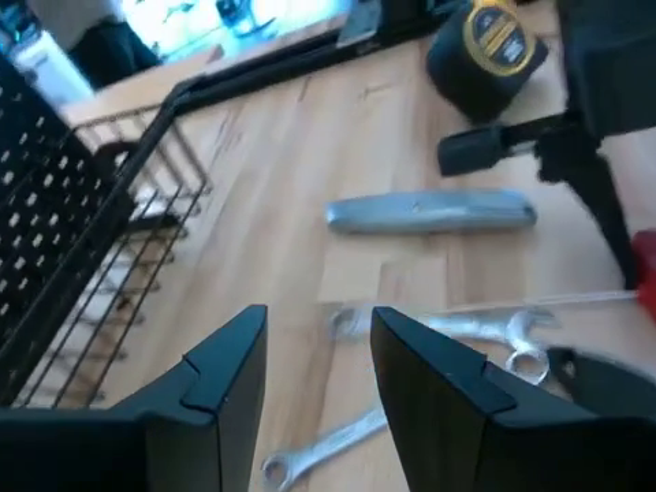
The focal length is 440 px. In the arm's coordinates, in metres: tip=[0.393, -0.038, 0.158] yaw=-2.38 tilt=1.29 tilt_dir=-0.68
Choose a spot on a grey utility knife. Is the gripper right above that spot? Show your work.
Grey utility knife: at (429, 212)
Going straight down, the gripper lands: below the image
Offset right in the image ≈ 0.051 m
Offset up in the image ≈ 0.184 m
Image right, in the arm's axes = (cos(yaw), sin(yaw)) = (cos(-2.38), sin(-2.38)) = (-0.724, -0.690)
Image up, in the arm's axes = (-sin(yaw), cos(yaw)) = (0.690, -0.724)
Move = offset right · image right + offset up · image up = 0.051 · (-0.724, -0.690) + 0.184 · (0.690, -0.724) = (0.090, -0.168) m
Goal = tip + move = (0.393, -0.038) + (0.090, -0.168) = (0.483, -0.206) m
Distance to move = √(0.090² + (-0.168)²) = 0.191 m
Lined up (within 0.02 m)? 0.191 ≥ 0.02, so no
